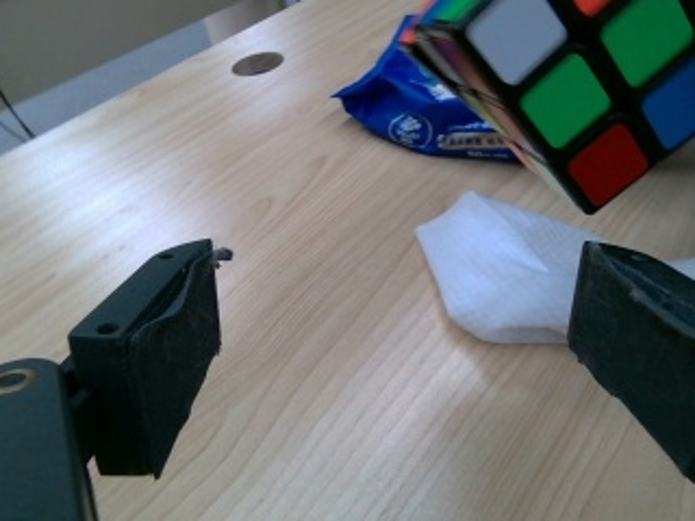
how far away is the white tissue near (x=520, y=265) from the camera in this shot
19cm

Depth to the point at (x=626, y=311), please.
8cm

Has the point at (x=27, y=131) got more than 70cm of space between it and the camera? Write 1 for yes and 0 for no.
1

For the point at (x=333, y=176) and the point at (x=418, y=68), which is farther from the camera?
the point at (x=418, y=68)

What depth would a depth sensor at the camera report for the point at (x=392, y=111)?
30cm

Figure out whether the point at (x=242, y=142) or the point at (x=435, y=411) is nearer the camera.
the point at (x=435, y=411)

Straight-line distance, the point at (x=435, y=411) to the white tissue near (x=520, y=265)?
7cm

